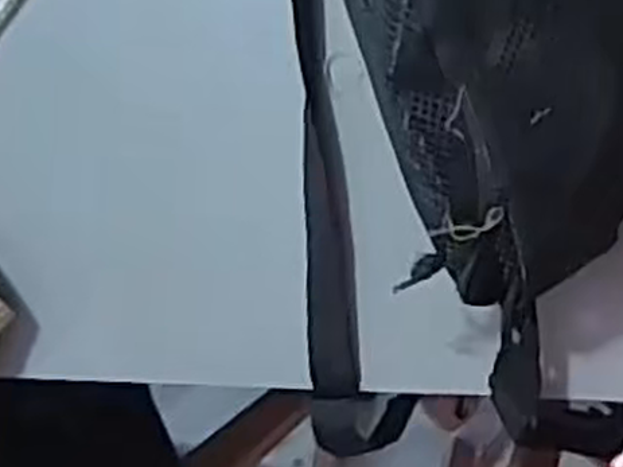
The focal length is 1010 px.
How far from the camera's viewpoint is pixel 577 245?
0.449m

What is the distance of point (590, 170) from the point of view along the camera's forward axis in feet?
1.403

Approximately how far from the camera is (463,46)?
40.5cm

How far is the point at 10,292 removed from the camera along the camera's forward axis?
0.600m

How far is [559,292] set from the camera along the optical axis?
50.0cm

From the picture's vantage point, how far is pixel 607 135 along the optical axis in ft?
1.383

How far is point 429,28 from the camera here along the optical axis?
40.4 cm

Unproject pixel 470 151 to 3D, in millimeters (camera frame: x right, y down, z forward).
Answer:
(66, -34, 421)

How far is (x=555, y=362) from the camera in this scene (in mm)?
505

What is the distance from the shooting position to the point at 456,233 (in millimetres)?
431
